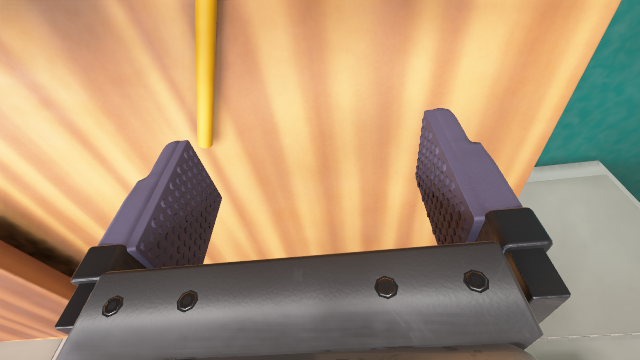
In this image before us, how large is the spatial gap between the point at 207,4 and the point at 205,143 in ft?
0.338

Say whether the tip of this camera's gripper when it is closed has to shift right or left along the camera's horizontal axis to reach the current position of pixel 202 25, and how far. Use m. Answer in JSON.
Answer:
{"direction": "left", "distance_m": 0.064}

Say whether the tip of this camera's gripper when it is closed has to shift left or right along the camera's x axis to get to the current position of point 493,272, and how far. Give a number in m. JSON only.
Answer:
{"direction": "right", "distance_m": 0.040}

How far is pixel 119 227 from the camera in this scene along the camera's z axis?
0.300 feet

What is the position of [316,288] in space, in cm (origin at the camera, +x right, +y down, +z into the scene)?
(-0.1, 2.3, 6.2)

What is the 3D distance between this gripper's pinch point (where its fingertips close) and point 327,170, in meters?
0.144

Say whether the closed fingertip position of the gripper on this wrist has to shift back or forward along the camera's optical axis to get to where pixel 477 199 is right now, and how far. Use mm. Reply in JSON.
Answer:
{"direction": "back", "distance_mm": 50}

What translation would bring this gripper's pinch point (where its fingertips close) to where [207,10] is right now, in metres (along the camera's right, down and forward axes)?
(-0.059, -0.086, 0.035)

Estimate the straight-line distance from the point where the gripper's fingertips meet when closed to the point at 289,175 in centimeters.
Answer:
15.0

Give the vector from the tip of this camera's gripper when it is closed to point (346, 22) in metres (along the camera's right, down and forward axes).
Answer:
(0.021, -0.088, 0.051)

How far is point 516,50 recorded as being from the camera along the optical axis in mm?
195

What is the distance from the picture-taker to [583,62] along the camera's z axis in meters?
0.201

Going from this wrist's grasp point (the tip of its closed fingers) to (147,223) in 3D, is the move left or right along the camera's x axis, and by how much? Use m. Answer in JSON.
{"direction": "left", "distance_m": 0.050}

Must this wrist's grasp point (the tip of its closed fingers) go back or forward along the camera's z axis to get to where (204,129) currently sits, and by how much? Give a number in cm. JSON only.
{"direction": "forward", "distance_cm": 9.4}

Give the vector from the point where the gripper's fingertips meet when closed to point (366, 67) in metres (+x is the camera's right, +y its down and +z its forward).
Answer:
(0.037, -0.068, 0.072)

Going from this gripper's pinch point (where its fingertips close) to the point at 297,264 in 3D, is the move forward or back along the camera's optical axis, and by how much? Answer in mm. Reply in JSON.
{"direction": "back", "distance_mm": 64}

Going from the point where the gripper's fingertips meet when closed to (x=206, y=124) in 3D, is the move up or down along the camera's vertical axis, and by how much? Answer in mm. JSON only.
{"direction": "up", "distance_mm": 33}

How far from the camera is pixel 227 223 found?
1.098 feet
